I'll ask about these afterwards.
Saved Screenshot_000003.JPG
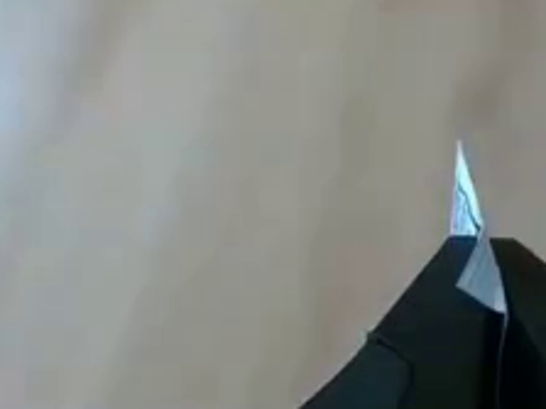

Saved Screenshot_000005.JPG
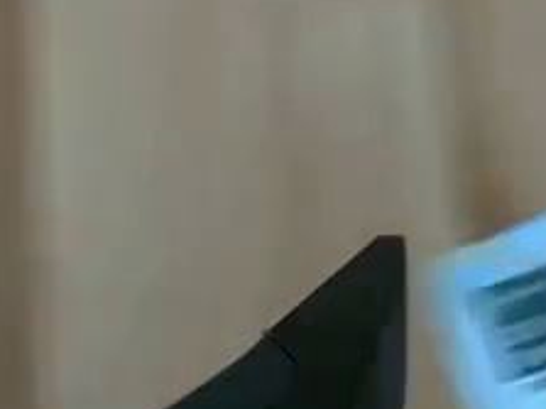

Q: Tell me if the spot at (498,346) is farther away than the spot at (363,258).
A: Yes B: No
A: A
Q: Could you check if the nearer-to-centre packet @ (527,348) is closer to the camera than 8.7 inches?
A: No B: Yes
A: B
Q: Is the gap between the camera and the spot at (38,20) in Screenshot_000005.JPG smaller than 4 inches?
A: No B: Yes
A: A
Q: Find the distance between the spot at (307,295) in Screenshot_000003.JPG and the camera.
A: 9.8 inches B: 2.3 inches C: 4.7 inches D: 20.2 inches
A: A
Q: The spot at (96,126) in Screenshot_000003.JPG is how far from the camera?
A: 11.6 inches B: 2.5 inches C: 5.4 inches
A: A
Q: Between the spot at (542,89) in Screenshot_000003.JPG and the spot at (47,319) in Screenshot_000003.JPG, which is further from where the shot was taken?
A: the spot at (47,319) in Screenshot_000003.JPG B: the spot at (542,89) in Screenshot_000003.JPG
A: A
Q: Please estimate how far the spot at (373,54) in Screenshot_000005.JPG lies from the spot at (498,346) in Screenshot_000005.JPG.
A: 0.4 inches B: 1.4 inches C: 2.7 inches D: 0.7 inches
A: C
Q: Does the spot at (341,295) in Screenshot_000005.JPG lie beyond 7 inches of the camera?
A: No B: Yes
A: A
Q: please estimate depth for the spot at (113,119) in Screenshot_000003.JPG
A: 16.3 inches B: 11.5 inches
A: B
